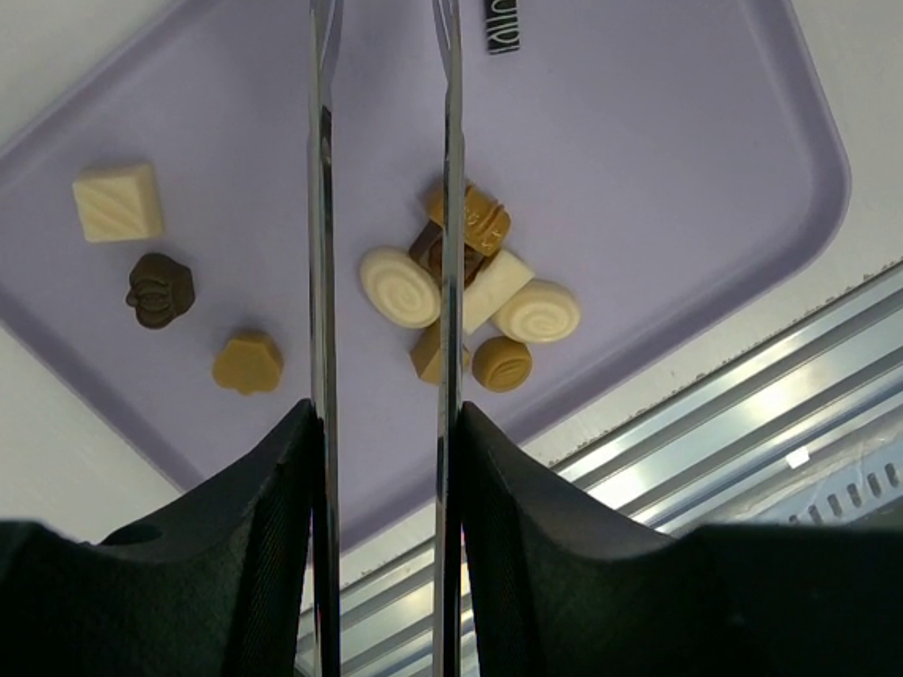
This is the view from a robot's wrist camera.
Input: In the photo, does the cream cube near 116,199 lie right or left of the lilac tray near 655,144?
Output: Left.
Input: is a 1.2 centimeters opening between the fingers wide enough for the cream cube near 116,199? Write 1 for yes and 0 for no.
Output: 0
